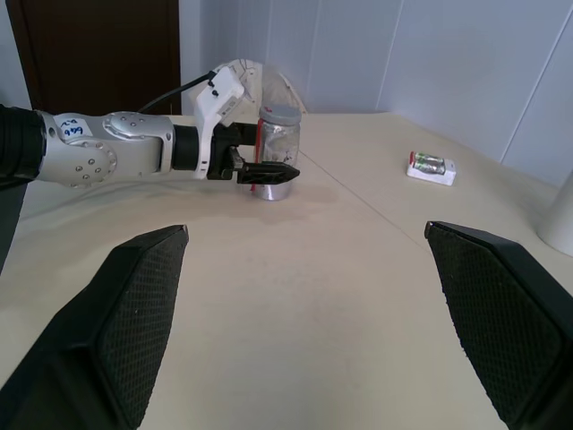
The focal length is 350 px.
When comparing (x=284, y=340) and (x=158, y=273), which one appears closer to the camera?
(x=158, y=273)

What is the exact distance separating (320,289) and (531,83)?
60.4cm

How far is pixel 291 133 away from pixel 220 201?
0.115 m

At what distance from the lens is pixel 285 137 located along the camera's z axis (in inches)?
15.41

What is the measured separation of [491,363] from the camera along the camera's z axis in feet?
0.239

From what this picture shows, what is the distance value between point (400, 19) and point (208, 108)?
702mm

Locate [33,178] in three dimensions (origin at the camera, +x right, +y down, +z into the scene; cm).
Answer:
(-19.8, -2.9, 27.9)

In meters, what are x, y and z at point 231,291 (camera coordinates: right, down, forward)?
(-0.043, 0.065, 0.302)

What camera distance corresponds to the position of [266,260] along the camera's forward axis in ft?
1.119

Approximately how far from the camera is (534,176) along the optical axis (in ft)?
2.143

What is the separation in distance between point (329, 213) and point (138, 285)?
37.1 cm

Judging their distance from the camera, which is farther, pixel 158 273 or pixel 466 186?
pixel 466 186

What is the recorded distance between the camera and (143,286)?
7.2 cm

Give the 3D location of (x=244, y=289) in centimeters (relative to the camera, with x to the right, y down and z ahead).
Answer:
(-3.2, 6.4, 30.5)

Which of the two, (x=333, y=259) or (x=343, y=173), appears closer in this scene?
(x=333, y=259)

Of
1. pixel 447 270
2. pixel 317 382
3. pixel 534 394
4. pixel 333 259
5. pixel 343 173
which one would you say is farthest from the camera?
pixel 343 173

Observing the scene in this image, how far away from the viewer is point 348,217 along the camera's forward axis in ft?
1.410

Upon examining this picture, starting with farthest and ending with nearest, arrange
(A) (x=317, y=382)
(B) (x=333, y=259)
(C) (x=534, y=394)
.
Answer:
(B) (x=333, y=259) > (A) (x=317, y=382) > (C) (x=534, y=394)

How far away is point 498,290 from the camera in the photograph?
0.233 ft

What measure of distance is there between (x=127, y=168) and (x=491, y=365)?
0.317 meters

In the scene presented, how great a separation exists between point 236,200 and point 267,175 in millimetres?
67

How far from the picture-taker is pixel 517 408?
6.5 cm

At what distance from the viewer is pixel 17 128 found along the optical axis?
0.838 feet
